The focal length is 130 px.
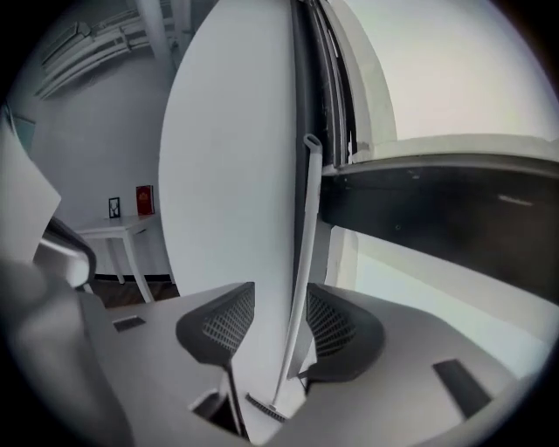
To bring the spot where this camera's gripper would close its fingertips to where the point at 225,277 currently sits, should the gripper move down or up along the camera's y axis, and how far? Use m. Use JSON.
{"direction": "down", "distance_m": 0.060}

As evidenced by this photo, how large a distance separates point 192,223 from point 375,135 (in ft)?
1.216

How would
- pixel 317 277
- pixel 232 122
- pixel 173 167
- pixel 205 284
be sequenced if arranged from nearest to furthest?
pixel 173 167 < pixel 232 122 < pixel 205 284 < pixel 317 277

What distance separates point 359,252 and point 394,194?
14.6 centimetres

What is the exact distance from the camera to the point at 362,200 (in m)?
0.174

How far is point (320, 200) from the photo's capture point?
0.250 metres

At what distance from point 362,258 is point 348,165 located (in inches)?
6.97

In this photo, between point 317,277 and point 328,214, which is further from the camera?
point 317,277

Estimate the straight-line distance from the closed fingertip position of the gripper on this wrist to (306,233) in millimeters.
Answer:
126

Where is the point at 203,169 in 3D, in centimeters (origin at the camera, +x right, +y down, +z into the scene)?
(-12.9, -8.5, 19.4)

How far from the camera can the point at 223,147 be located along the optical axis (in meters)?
0.198

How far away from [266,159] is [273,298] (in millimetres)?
308

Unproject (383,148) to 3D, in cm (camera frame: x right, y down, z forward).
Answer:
(18.5, -13.1, 18.8)

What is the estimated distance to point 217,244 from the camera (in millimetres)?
225

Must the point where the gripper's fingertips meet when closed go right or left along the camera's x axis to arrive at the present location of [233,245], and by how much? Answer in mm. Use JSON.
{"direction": "left", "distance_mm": 82}

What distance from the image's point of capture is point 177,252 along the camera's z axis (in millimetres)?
199

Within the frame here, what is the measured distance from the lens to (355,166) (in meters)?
0.178

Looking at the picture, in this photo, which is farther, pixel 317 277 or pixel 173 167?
pixel 317 277

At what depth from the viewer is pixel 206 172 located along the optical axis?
0.644 ft

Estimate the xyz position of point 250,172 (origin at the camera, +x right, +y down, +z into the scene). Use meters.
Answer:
(-0.055, -0.086, 0.224)

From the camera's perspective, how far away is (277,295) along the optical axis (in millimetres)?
296

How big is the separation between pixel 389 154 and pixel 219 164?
11.63 inches

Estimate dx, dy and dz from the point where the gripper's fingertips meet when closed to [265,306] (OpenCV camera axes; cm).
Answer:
(-3.1, 15.9, 18.4)

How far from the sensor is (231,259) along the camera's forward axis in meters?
0.240

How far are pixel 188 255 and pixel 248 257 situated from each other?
11.4 centimetres

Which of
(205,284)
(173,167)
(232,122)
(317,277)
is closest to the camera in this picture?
(173,167)
